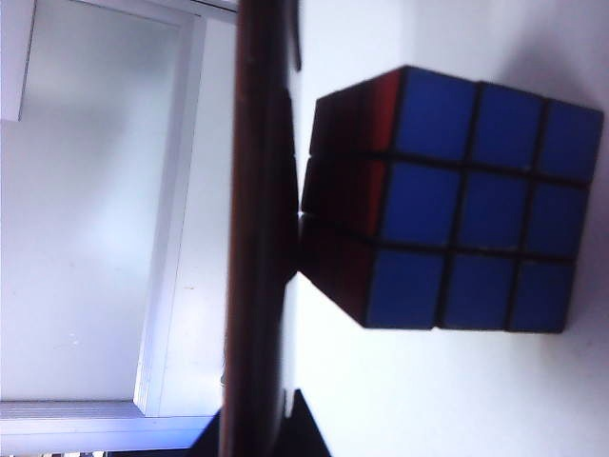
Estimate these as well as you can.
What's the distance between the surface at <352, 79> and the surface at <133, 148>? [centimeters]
43 cm
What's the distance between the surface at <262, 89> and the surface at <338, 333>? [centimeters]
19 cm
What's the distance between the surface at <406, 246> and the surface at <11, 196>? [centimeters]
61 cm
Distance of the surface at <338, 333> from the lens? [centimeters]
25 cm
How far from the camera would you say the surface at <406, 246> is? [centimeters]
9 cm
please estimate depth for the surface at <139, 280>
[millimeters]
600 mm
